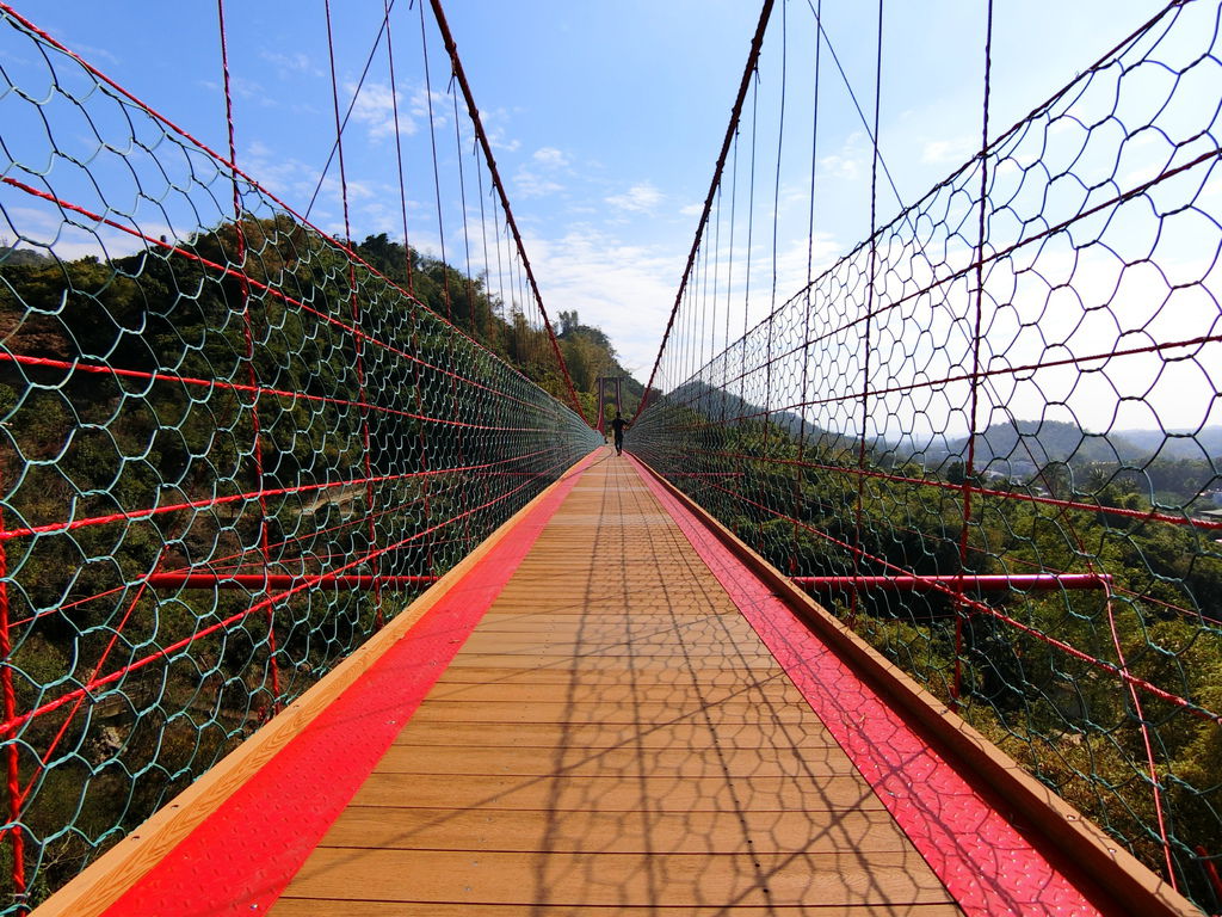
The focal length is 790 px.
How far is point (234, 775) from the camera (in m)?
2.060
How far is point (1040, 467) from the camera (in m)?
2.143
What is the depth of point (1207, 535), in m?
1.685
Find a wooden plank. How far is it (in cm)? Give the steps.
Location: (615, 877)
Endpoints: (297, 877), (937, 881)
Span in pixels = √((937 - 297)² + (881 - 877)²) = 640 px
True span ≈ 146.0 cm
Distance from the camera = focal length × true span / span in pixels = 790 × 146.0 / 640 = 180.2 cm
